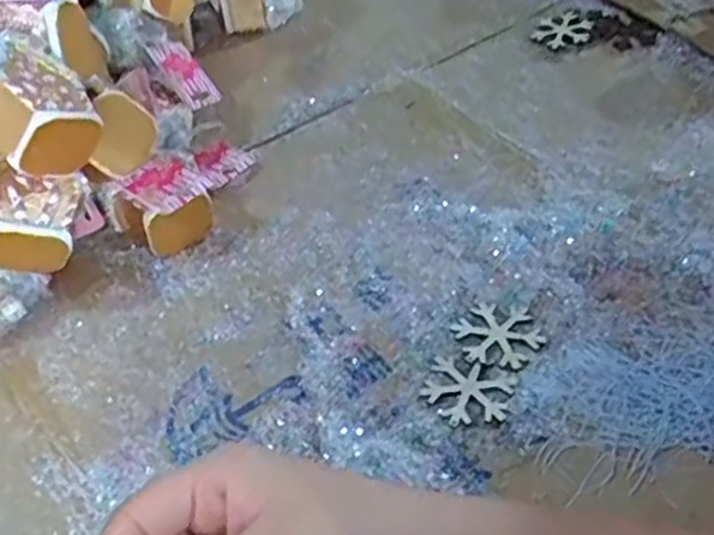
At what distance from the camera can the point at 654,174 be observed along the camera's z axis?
0.571 m

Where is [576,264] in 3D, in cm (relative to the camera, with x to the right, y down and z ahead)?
(15.0, -0.2, 52.0)

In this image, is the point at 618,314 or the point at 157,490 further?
the point at 618,314

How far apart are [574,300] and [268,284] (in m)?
0.205

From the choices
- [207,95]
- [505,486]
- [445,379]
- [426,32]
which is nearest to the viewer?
[505,486]

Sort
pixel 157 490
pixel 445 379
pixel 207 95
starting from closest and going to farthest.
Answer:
pixel 157 490 < pixel 445 379 < pixel 207 95

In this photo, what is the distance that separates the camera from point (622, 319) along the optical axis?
1.606 ft

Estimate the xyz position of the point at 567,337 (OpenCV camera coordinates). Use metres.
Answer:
(0.131, 0.044, 0.474)

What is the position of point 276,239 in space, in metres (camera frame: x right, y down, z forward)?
(-0.058, -0.021, 0.558)

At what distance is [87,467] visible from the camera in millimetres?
438

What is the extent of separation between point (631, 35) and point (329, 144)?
29.7 centimetres

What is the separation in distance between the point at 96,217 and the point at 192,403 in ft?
0.537

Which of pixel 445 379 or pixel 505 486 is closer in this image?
pixel 505 486

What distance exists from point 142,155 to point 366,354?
0.200 metres

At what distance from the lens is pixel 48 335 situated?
0.508 metres

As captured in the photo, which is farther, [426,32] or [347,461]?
[426,32]

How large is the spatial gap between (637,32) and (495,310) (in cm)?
34.5

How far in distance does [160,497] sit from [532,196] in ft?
1.249

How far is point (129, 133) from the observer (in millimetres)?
507

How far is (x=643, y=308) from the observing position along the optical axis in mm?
494

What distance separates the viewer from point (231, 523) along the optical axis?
284 millimetres

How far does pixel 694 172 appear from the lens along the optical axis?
0.580m

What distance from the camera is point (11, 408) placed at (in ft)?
1.535
